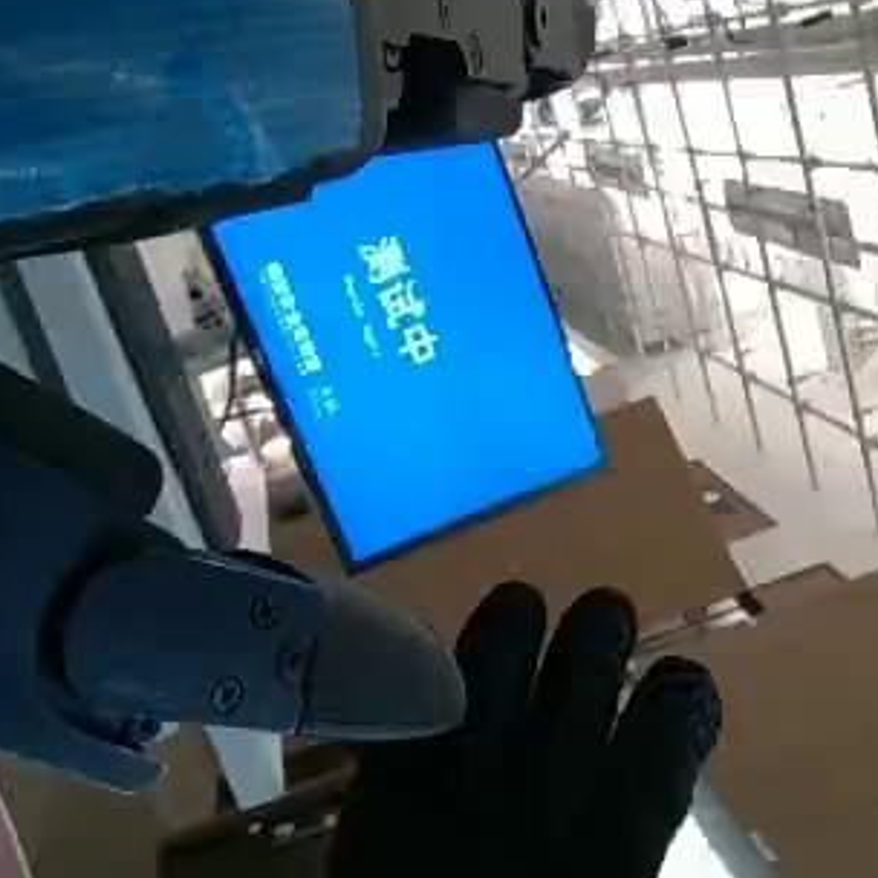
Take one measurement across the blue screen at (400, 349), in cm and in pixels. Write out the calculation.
Real size ≈ 33.1 cm
Edge pixels: (275, 402), (547, 289)
Apparent size = √((547 - 275)² + (402 - 289)²) = 295 px
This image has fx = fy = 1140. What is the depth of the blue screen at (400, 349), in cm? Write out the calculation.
Depth = focal length · real size / apparent size = 1140 · 33.1 / 295 = 127.9 cm
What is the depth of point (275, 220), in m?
1.229
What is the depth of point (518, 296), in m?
1.279
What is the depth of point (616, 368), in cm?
574.5
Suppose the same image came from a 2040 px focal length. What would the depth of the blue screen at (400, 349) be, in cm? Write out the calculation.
Depth = focal length · real size / apparent size = 2040 · 33.1 / 295 = 228.9 cm
